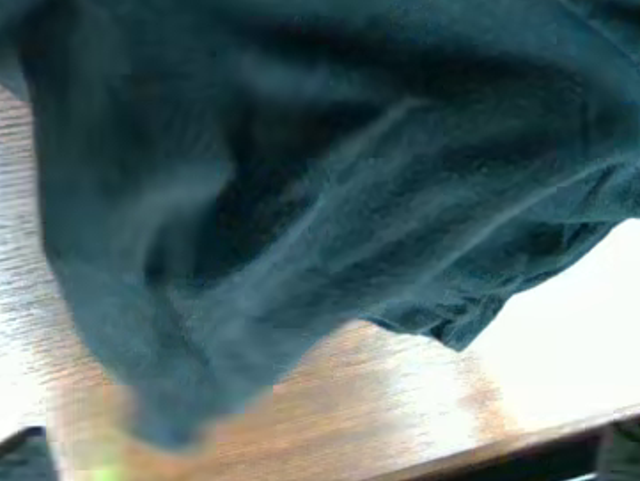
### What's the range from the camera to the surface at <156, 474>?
It's about 24.3 centimetres away.

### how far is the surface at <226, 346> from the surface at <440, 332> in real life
The distance is about 8.5 centimetres.

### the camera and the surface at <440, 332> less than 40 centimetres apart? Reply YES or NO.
YES

